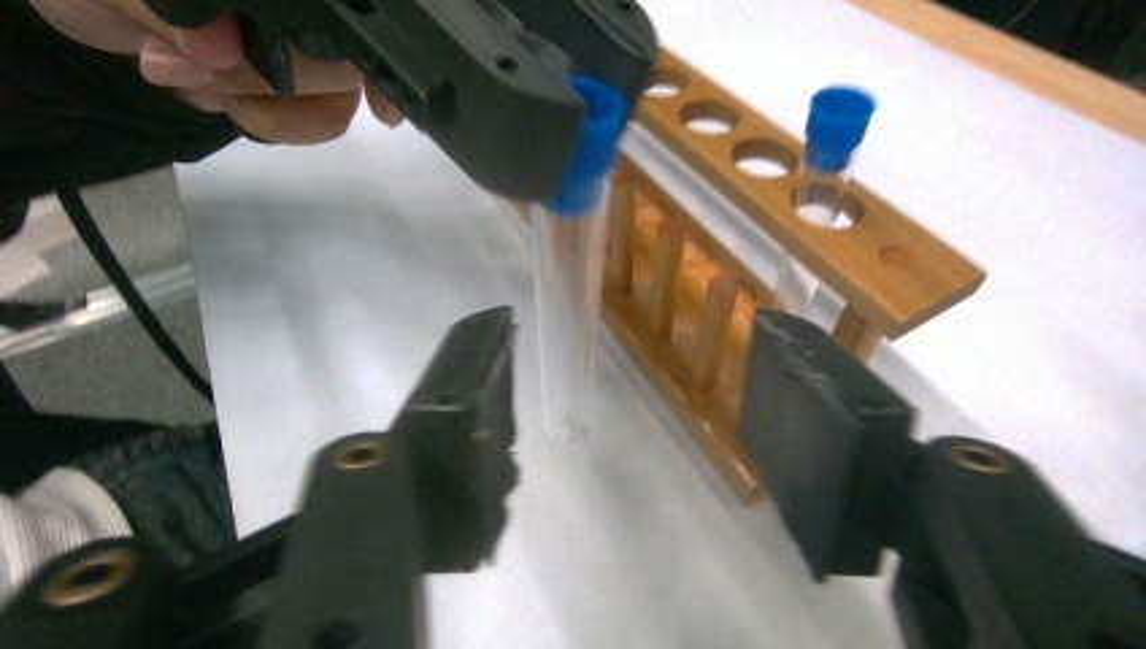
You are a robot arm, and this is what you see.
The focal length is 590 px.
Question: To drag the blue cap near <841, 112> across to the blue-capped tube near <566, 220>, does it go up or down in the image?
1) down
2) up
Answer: 1) down

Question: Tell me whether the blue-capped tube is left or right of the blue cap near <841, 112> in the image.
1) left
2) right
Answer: 1) left

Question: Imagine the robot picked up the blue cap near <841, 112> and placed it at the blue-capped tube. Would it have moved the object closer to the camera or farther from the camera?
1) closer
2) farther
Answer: 1) closer

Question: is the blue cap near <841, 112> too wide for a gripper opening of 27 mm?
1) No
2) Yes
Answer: 1) No

